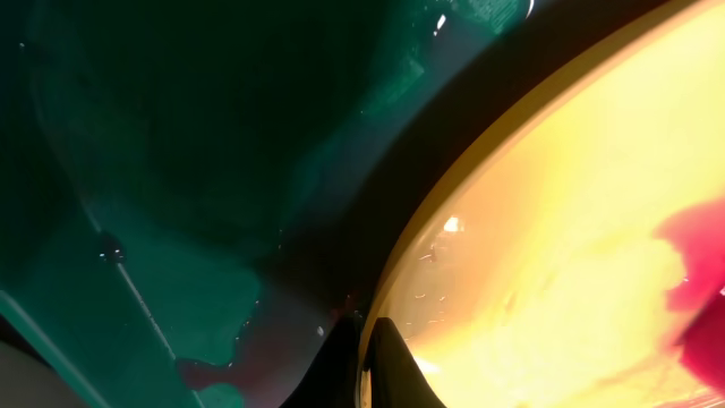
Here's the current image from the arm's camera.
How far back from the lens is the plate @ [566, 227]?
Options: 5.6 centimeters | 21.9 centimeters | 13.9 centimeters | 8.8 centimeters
8.8 centimeters
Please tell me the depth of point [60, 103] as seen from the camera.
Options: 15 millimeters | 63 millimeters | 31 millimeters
63 millimeters
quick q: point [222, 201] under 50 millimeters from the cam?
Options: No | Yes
No
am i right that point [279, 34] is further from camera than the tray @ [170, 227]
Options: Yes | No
No
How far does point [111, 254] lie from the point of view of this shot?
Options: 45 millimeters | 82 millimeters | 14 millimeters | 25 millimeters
82 millimeters
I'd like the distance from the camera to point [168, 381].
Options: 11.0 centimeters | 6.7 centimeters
11.0 centimeters
